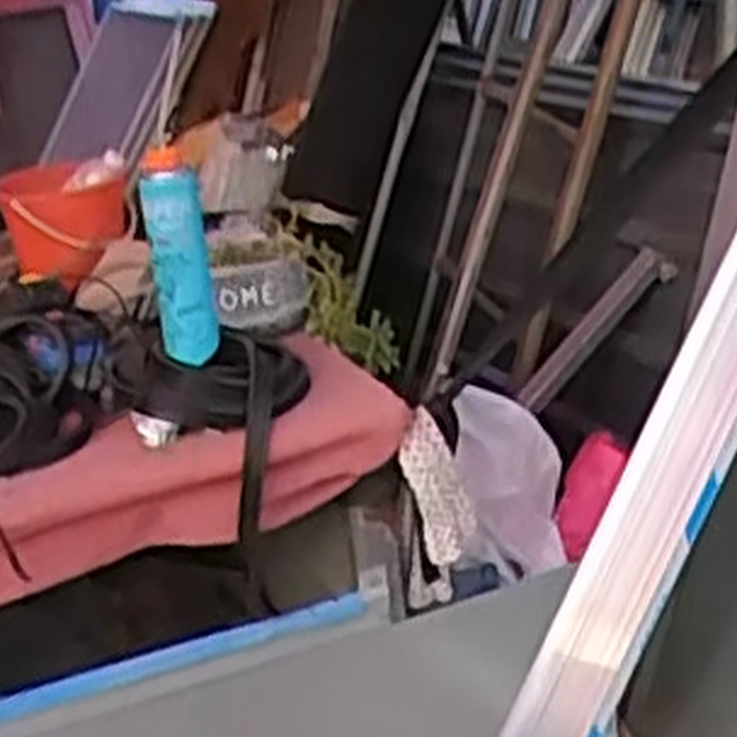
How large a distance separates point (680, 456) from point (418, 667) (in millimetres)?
674

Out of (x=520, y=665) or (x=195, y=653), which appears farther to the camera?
(x=520, y=665)

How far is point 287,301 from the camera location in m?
1.949

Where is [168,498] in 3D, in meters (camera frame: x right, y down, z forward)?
(-0.237, 0.154, 1.620)

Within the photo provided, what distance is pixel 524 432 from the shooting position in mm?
2452

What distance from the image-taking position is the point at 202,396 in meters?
1.617

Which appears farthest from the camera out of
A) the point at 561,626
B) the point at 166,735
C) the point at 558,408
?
the point at 558,408

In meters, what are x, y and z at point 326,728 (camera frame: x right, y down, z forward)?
(-0.060, 0.511, 1.935)

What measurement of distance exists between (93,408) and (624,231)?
1264mm

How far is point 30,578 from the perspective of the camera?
154.2 cm

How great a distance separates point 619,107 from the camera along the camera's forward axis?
9.162ft

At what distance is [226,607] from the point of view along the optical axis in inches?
103.82

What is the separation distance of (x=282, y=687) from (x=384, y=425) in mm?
404

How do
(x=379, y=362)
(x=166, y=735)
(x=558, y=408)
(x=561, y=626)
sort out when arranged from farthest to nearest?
(x=558, y=408)
(x=379, y=362)
(x=166, y=735)
(x=561, y=626)

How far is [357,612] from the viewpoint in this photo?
184.1 cm

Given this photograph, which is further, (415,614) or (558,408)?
(558,408)

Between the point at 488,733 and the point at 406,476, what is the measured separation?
0.565 meters

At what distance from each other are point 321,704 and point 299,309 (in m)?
0.557

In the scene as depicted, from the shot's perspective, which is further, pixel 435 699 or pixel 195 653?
pixel 435 699

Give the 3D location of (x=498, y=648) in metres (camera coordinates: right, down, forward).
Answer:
(0.190, 0.410, 2.009)

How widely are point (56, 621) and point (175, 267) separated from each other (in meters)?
0.916

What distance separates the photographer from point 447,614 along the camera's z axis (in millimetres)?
1930

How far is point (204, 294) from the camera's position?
166.2 centimetres
